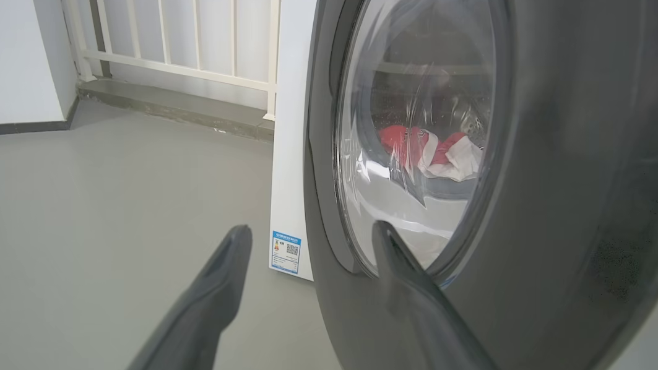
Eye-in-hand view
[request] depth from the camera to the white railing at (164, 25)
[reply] 113.3 cm.
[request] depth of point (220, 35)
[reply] 112.0 cm.
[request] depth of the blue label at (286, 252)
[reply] 65.0 cm.
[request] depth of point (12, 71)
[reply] 100.5 cm.
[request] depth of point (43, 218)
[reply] 74.8 cm.
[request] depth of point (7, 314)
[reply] 51.5 cm.
